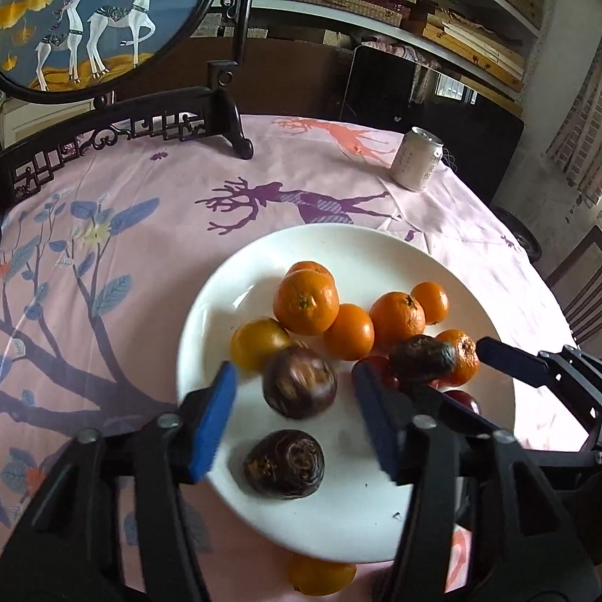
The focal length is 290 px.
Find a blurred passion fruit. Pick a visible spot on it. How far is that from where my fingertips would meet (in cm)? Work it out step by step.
Where the fingertips would meet: at (293, 368), depth ≈ 13.1 cm
Blurred passion fruit: at (299, 382), depth ≈ 14.7 cm
Forward = object depth − fingertip depth = 14.7 − 13.1 = 1.6 cm
Right of the fingertips ≈ 0.3 cm
Down from the fingertips ≈ 1.3 cm
Distance = √(forward² + right² + down²) = √(1.6² + 0.3² + 1.3²) = 2.1 cm
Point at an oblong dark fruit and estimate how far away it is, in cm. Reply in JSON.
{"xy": [422, 359], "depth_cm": 15.2}
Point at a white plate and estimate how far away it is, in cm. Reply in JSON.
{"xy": [341, 239], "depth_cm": 24.4}
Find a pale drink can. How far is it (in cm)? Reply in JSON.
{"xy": [417, 160], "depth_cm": 35.3}
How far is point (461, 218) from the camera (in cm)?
36.8
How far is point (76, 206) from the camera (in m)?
0.25
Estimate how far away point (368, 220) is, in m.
0.31
